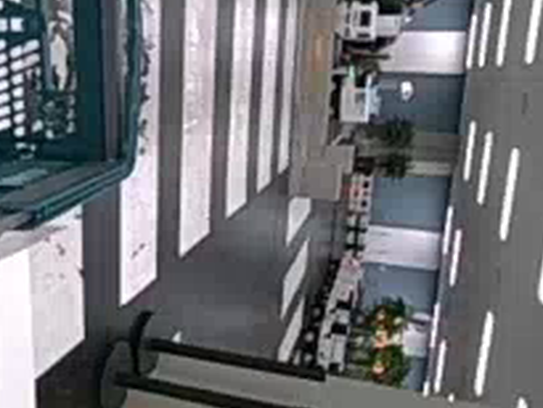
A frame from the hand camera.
The camera depth at point (316, 141) is 7.44 m.
Point (364, 11) appears at a camera distance of 8.50 m.
Point (531, 157) is farther from the camera than point (107, 6) by 7.04 m.
Between point (512, 361) and point (345, 99), the one that lies farther from the camera is point (345, 99).
In camera coordinates, point (438, 181) has a depth of 14.34 m.
Point (345, 99) and point (107, 6) are 8.61 m apart.
